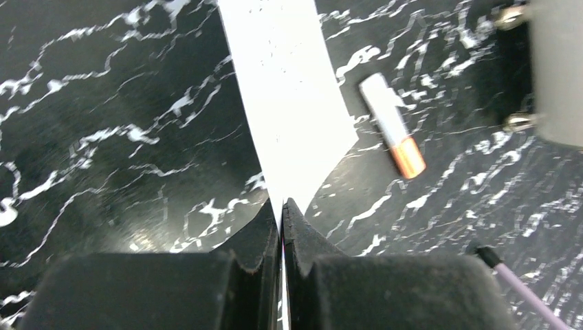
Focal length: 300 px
Estimate the distance from the camera to the surface at (53,111). Answer in a sentence. Answer: I'd estimate 19.4 centimeters.
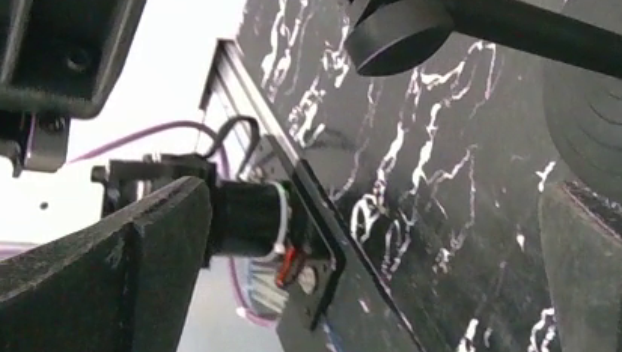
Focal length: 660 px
Estimate the distance from the camera to the surface at (149,306). Answer in a sentence. Answer: I'd estimate 12.1 centimeters.
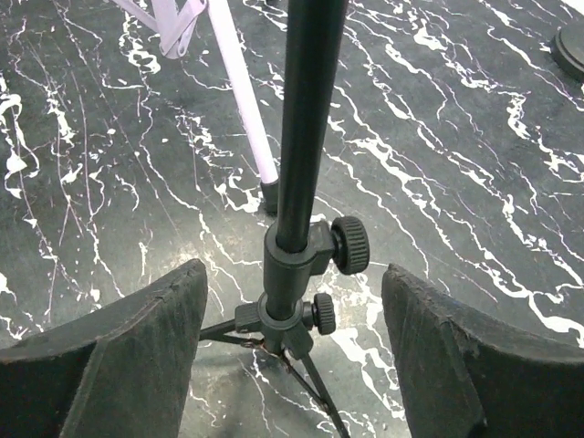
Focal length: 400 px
Estimate the distance from the camera to the surface at (7,344). Answer in a sentence. Answer: I'd estimate 25.8 centimeters.
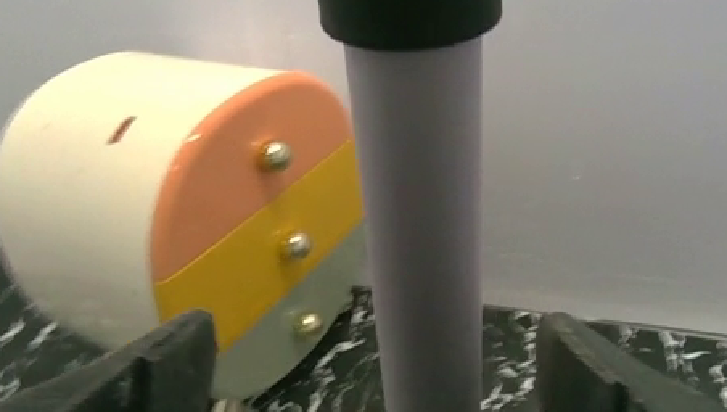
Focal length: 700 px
Estimate the distance from the camera to the surface at (557,84). Answer in a sentence. Answer: I'd estimate 54.2 centimeters.
